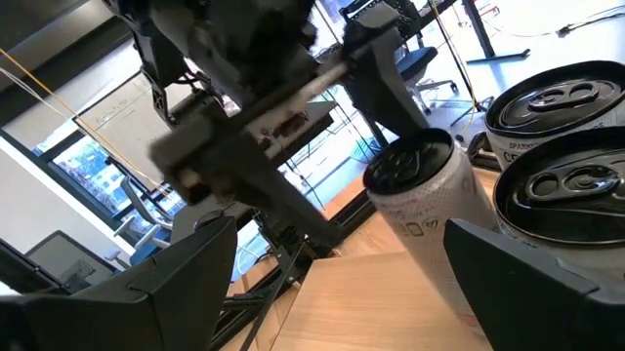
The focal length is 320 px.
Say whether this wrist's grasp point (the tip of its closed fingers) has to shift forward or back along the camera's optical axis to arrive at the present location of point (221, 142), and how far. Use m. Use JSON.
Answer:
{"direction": "forward", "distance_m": 0.054}

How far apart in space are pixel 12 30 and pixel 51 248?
6.054ft

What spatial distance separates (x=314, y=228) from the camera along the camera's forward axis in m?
0.17

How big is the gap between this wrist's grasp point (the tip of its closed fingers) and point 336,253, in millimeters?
575

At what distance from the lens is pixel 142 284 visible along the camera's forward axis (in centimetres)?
6.2

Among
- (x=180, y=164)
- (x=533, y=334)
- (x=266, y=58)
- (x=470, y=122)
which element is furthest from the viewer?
(x=470, y=122)

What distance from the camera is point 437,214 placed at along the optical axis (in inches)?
6.39

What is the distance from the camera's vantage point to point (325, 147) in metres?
3.72

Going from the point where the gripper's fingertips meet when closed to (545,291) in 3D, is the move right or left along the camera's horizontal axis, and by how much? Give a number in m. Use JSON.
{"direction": "right", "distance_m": 0.037}

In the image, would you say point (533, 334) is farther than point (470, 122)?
No

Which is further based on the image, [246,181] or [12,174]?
[12,174]

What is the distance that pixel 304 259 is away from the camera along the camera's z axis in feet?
2.19

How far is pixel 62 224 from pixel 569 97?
3768 mm

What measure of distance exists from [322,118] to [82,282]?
9.109ft

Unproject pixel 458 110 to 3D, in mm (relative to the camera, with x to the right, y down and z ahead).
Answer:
(1149, -529, 2596)

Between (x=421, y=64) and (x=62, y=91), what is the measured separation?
3.26 m

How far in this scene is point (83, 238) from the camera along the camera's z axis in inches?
117.64

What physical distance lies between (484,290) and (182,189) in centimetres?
14.1

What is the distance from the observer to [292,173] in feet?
11.94

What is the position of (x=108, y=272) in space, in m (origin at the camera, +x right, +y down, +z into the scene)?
(-1.851, 0.862, 2.766)

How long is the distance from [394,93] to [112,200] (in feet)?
12.05

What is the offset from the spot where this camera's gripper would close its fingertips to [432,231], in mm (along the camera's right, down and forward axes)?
(50, 12, 59)

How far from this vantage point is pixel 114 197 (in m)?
3.18

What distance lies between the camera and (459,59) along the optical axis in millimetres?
2299

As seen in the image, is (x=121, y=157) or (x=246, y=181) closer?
(x=246, y=181)

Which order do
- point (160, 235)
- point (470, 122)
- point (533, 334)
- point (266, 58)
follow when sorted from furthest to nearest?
point (160, 235) → point (470, 122) → point (266, 58) → point (533, 334)

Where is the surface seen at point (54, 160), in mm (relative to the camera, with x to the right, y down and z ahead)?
(-2531, -139, 2996)
